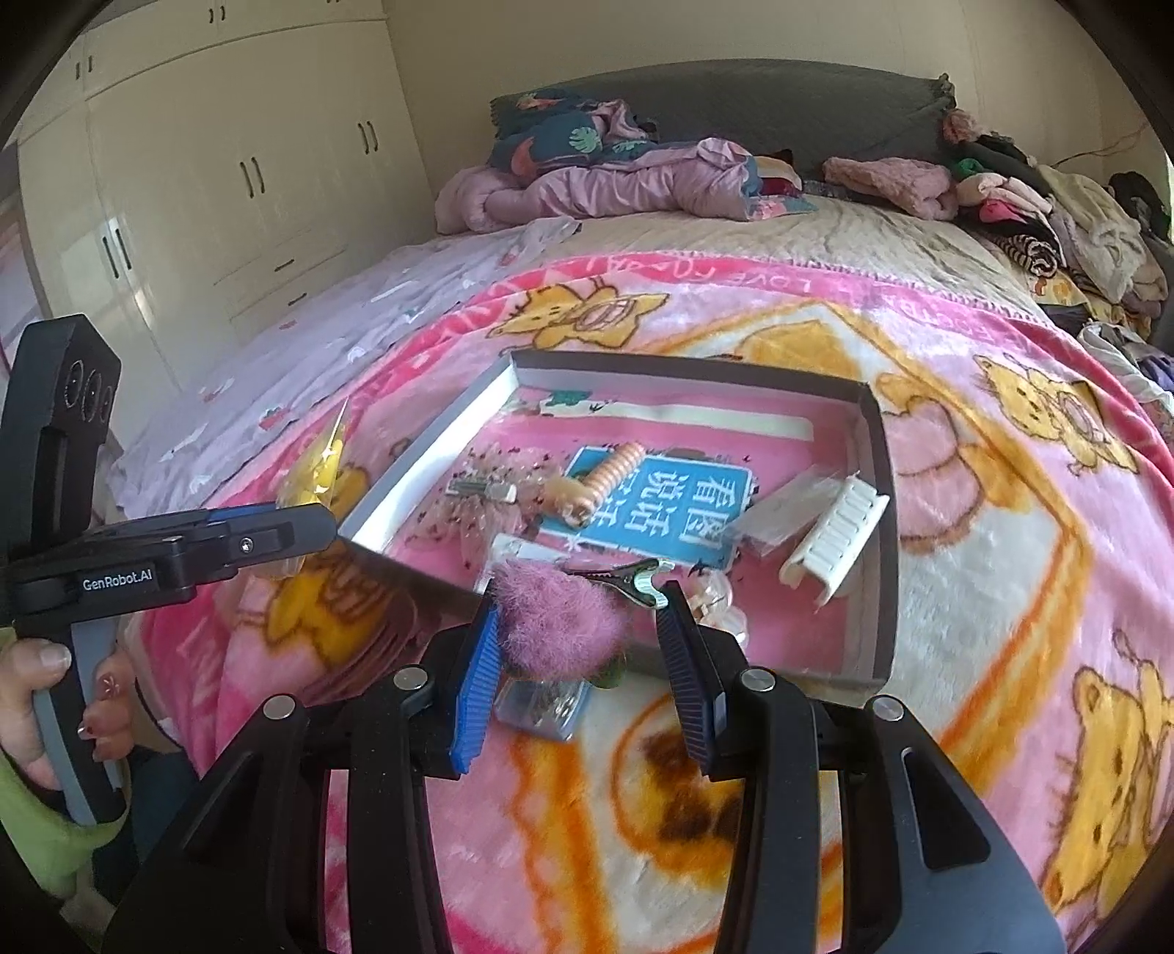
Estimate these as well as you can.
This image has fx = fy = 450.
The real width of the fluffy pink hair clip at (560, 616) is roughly 3.1 centimetres.
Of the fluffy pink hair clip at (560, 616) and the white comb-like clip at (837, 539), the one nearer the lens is the fluffy pink hair clip.
